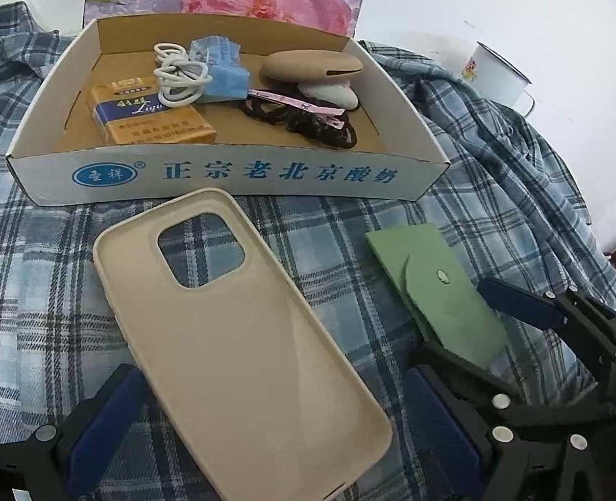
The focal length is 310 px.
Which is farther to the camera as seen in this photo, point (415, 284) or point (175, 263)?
point (415, 284)

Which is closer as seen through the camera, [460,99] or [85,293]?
[85,293]

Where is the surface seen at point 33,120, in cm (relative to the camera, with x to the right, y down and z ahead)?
(-13.4, -7.0, 10.2)

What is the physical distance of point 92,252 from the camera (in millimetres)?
118

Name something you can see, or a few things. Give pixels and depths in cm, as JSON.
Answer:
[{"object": "cardboard box", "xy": [224, 176], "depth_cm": 14.1}, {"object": "beige phone case", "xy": [240, 355], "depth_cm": 11.7}]

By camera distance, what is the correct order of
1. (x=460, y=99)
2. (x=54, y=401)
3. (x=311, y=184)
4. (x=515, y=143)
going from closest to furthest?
(x=54, y=401), (x=311, y=184), (x=460, y=99), (x=515, y=143)

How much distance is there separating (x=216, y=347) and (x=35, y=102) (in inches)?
6.17

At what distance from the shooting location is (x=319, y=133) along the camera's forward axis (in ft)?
0.635

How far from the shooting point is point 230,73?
6.89 inches

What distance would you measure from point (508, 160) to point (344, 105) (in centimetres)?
18.6

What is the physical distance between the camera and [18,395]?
7.4 cm

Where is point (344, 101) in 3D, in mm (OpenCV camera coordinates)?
(30, -114, 220)

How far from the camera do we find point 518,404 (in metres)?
0.089

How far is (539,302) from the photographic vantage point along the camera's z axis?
14.3 centimetres

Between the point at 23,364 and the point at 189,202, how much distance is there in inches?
4.30

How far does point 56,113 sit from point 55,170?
6.8 cm

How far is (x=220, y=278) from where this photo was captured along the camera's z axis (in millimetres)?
133

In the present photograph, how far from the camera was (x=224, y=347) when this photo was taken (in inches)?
4.61
